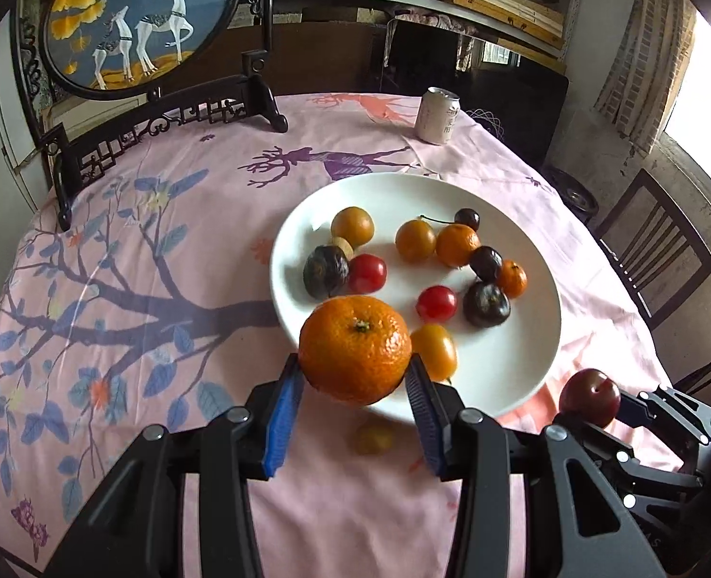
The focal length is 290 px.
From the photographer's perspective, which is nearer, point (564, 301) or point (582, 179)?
point (564, 301)

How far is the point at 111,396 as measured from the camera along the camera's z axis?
0.160 m

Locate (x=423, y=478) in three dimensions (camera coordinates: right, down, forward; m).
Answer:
(0.046, 0.127, 0.164)

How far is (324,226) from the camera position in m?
0.265

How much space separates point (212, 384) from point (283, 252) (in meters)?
0.113

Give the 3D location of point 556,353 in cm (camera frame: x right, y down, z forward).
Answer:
(15.9, 5.2, 18.9)

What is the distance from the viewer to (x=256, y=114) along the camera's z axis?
0.425 meters

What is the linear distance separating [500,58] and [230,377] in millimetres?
2739

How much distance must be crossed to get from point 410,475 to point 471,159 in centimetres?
42.5

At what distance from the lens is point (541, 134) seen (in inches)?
44.23

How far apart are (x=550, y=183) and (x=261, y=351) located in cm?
138.2

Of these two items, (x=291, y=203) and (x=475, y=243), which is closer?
(x=475, y=243)

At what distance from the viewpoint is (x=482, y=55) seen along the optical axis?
1780 millimetres

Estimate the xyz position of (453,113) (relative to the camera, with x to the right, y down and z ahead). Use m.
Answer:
(0.157, -0.278, 0.387)

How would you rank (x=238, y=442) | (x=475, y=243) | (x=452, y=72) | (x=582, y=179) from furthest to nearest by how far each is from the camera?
(x=452, y=72) → (x=582, y=179) → (x=475, y=243) → (x=238, y=442)

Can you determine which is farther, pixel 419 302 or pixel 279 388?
pixel 419 302

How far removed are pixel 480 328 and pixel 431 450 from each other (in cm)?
17.6

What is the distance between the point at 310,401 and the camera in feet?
0.617

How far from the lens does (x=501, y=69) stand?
1.489 m

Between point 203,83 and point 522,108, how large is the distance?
1462 mm

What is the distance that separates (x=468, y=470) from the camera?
2.40 inches

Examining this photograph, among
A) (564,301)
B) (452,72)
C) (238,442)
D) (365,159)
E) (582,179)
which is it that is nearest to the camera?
(238,442)

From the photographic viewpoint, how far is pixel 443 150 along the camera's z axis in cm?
42.1
